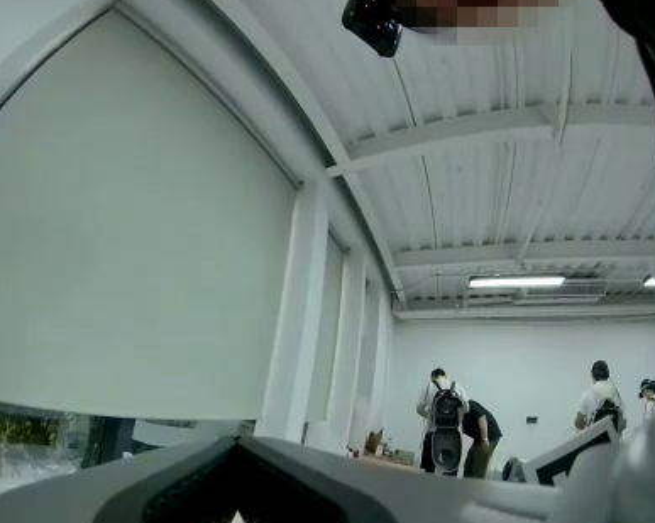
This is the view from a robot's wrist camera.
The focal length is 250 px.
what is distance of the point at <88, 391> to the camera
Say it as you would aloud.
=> forty-four centimetres
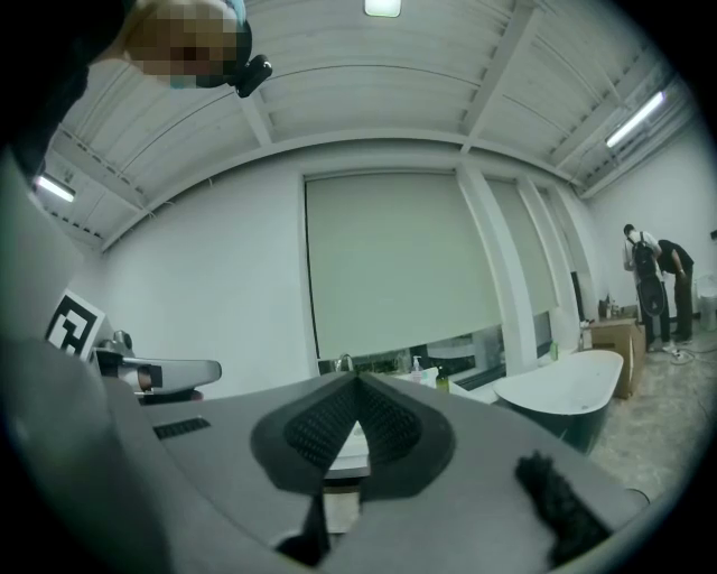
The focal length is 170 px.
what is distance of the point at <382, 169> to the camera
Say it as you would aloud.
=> one hundred forty centimetres
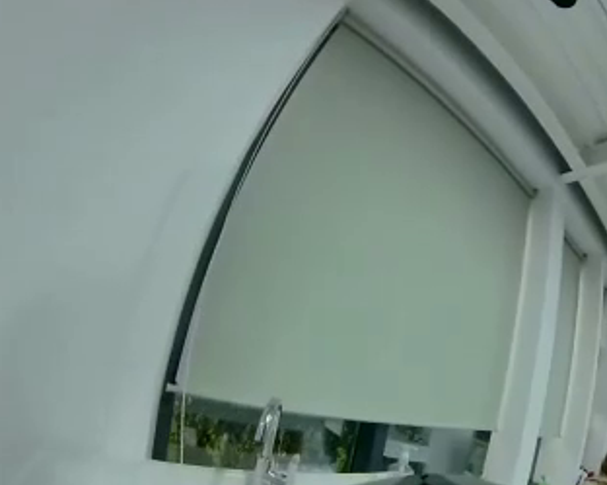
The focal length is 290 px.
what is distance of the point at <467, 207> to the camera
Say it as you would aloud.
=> one hundred thirty-three centimetres
